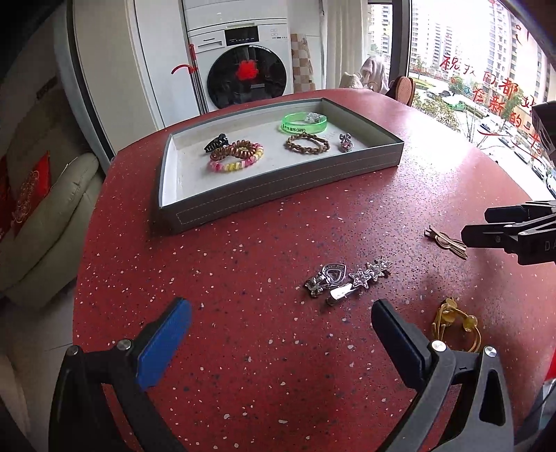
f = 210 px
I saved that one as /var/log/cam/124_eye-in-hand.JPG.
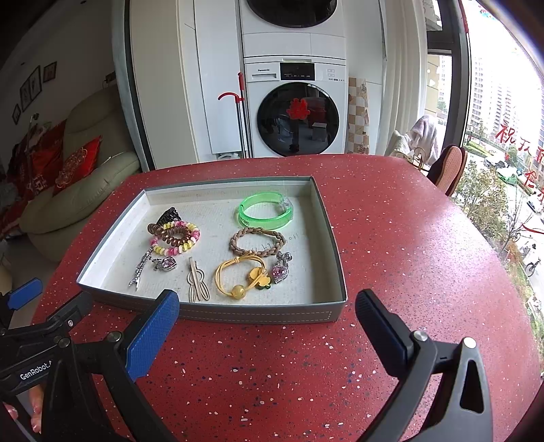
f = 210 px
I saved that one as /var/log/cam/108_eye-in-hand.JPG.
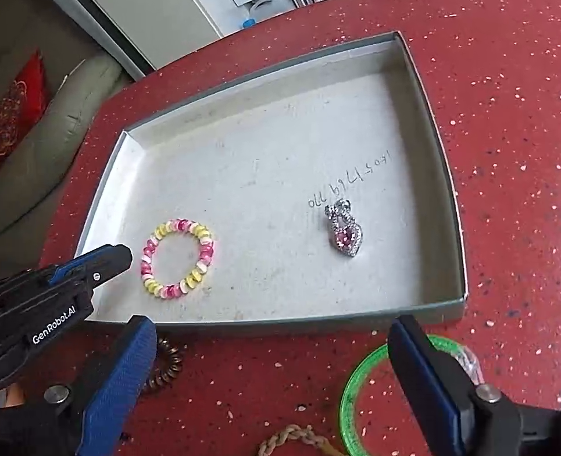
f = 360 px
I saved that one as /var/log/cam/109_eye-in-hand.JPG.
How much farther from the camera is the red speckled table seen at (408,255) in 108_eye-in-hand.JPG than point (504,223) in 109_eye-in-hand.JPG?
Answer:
0.043 m
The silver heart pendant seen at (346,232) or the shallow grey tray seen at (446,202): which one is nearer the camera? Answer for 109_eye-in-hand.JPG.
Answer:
the shallow grey tray
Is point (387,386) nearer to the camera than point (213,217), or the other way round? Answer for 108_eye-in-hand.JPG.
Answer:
point (387,386)
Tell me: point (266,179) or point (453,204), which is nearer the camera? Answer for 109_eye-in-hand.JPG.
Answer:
point (453,204)
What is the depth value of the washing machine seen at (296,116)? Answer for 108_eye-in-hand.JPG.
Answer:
about 1.083 m
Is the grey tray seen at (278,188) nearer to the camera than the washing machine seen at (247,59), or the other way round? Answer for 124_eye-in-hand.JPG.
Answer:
the grey tray
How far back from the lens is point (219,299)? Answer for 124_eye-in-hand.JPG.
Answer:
about 0.155 m
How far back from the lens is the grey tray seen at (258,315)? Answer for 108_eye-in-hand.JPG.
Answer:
about 0.157 m
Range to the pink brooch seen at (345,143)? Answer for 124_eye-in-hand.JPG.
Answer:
about 0.262 m
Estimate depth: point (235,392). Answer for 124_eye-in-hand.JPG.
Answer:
about 0.112 m
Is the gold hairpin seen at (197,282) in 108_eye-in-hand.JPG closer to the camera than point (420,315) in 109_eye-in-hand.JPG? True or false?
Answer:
false
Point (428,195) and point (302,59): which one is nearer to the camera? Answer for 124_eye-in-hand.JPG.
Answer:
point (428,195)
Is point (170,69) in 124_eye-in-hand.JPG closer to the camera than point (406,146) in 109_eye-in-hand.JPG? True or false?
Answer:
false
